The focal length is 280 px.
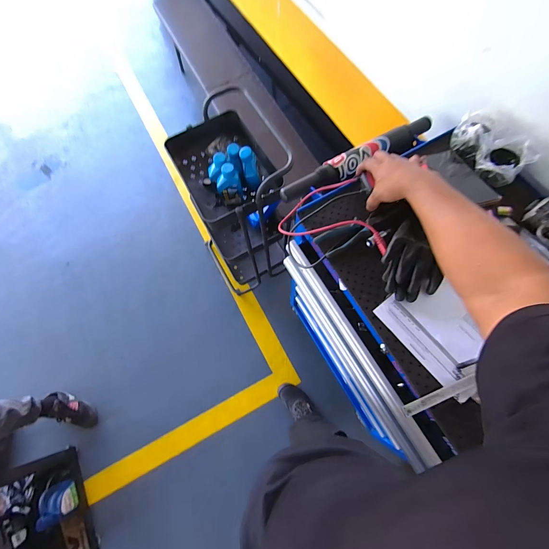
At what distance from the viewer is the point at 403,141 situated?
0.731 metres

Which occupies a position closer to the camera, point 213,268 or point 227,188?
point 227,188

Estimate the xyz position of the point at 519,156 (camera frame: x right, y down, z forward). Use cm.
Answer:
(50.2, -24.1, 59.9)

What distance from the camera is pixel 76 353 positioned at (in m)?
1.374

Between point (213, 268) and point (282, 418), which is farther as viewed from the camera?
point (213, 268)

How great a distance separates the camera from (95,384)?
52.90 inches

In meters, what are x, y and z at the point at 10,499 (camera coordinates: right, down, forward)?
(-1.089, 0.928, 1.082)

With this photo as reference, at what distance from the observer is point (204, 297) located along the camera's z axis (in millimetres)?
1523

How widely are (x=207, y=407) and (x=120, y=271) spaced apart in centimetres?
91.9

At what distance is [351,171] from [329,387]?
1.014 meters

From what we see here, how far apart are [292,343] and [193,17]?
85.24 inches

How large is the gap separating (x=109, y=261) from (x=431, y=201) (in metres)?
1.687

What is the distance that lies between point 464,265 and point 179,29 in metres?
2.567

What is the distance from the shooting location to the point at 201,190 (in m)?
0.976

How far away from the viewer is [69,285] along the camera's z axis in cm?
152.2

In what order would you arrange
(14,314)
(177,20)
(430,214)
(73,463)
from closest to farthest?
(430,214) → (73,463) → (14,314) → (177,20)

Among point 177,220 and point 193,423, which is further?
point 177,220

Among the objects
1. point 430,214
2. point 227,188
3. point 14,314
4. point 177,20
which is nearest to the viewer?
point 430,214

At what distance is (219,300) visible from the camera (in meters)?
1.507

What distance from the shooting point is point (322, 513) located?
31.7 cm

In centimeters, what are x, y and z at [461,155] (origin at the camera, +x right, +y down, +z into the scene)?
(41.2, -26.2, 64.1)

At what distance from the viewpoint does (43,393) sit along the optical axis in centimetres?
127.9

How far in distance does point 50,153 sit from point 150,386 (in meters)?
1.609
